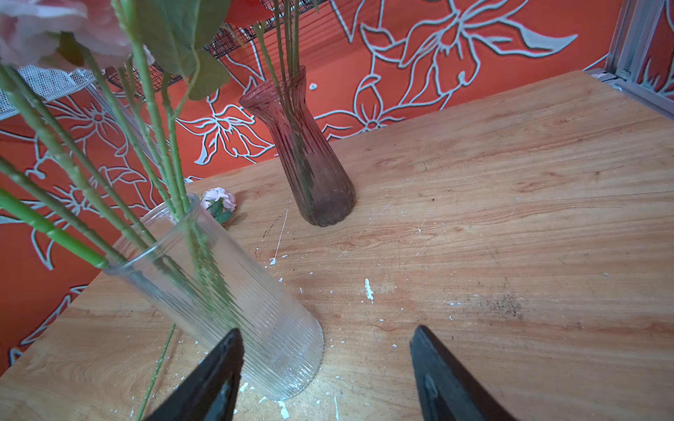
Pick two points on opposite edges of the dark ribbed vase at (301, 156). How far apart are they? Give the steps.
True span ≈ 21.7 cm
Edges: (270, 80), (330, 224)
Span in the image = √((330 − 270)² + (224 − 80)²) = 156 px
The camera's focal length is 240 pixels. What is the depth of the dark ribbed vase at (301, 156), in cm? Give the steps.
Distance = focal length × true span ÷ span in the image = 240 × 21.7 ÷ 156 = 33.4 cm
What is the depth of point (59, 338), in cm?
47.5
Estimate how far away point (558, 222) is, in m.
0.261
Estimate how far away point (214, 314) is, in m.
0.173
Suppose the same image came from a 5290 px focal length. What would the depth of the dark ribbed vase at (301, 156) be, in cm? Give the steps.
Distance = focal length × true span ÷ span in the image = 5290 × 21.7 ÷ 156 = 735.9 cm
